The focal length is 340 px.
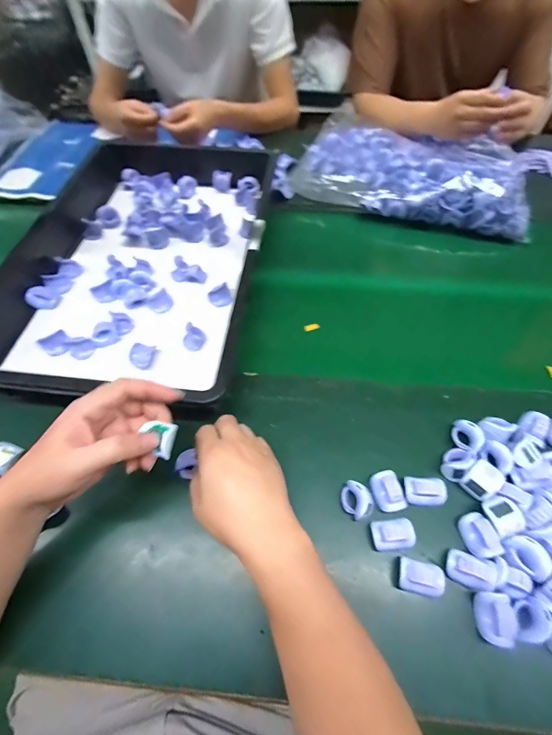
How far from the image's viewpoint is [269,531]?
0.965 ft

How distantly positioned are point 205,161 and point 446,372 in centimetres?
68.2

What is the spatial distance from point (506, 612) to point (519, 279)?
61.3 centimetres

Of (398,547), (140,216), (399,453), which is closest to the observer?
(398,547)

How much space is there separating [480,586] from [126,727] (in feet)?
1.374

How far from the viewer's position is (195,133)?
735 mm

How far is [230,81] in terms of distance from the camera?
0.922 meters

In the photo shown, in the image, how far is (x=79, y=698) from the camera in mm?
411

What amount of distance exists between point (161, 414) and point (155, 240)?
0.411 m

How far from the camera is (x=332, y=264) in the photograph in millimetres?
723

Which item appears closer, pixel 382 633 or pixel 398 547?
pixel 398 547

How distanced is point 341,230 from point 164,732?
0.811 metres

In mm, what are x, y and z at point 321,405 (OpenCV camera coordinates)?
(61, 50, 453)

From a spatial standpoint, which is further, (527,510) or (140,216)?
(140,216)

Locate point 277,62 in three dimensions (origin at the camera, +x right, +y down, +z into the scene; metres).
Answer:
(0.004, -0.754, 0.844)

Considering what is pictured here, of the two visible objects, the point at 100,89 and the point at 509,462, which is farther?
the point at 100,89

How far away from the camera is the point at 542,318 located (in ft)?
2.152

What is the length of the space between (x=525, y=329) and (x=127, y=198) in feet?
2.788

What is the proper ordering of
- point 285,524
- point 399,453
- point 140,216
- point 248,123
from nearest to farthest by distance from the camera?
point 285,524 → point 399,453 → point 140,216 → point 248,123

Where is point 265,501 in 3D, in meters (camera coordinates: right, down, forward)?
(-0.010, 0.117, 0.298)

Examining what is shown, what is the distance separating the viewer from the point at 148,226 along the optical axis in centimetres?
65.4

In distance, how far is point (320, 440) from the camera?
1.468ft

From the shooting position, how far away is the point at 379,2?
76.5 centimetres
